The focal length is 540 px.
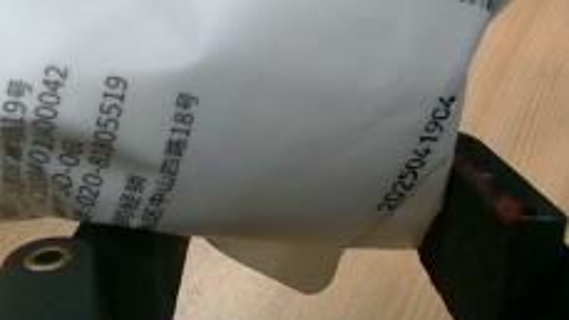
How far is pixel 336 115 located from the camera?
0.06 meters

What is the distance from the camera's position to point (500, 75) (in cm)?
24.7

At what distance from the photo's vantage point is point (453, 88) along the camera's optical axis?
6.7cm

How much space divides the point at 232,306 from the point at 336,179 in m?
0.11

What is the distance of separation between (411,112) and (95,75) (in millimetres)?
37

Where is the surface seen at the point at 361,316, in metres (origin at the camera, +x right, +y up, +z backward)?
(0.022, -0.045, -0.161)

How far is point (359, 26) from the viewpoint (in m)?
0.06

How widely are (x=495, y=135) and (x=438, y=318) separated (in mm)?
89

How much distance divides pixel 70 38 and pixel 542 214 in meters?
0.06

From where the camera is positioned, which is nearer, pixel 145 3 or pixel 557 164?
pixel 145 3

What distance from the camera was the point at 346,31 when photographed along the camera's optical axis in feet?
0.20

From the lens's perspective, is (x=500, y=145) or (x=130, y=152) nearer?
(x=130, y=152)

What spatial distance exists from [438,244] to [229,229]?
0.04 meters

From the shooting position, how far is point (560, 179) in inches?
7.89

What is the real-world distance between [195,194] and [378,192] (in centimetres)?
2.4

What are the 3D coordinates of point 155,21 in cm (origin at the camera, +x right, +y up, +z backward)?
(-1.4, 1.5, -5.5)

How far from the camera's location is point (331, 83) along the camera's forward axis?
6.1 cm

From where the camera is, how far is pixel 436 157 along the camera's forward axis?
71 mm

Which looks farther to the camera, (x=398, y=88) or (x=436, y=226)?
(x=436, y=226)

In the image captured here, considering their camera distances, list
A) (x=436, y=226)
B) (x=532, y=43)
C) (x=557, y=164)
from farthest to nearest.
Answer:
(x=532, y=43)
(x=557, y=164)
(x=436, y=226)

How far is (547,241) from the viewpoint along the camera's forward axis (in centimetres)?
7.1

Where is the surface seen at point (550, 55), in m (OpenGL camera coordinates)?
(0.124, 0.049, -0.258)

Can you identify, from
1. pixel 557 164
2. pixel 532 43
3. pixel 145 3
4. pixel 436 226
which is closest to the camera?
pixel 145 3
